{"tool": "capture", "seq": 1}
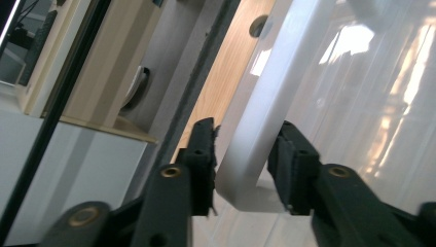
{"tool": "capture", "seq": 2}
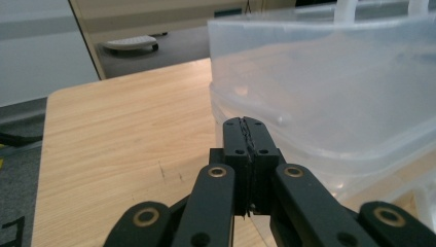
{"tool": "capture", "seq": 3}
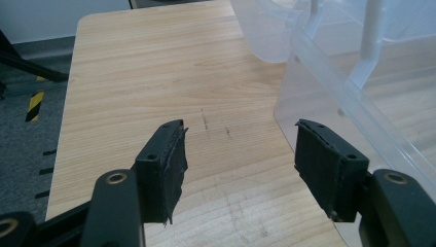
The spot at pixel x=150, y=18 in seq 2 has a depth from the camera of 1318 millimeters.
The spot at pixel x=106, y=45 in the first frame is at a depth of 1189 millimeters.
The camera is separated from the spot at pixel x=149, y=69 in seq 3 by 296 millimeters.
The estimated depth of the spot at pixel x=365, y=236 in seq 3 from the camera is 68 millimeters.
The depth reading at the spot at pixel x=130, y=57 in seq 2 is 1811 millimeters.
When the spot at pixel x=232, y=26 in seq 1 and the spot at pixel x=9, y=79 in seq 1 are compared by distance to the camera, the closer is the spot at pixel x=232, y=26 in seq 1.
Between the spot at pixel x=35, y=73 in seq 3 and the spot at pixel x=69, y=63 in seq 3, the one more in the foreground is the spot at pixel x=35, y=73 in seq 3.
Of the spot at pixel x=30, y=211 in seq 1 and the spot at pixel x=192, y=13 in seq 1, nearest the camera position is the spot at pixel x=30, y=211 in seq 1.
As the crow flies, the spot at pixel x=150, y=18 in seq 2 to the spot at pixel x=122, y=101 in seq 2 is 1095 millimeters.
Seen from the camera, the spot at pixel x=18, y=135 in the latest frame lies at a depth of 923 millimeters.
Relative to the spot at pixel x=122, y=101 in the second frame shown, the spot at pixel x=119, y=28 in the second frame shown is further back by 855 millimeters.
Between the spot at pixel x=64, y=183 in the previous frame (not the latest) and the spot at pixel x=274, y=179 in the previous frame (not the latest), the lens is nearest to the spot at pixel x=274, y=179 in the previous frame (not the latest).
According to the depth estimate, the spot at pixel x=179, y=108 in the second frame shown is 407 millimeters from the camera.
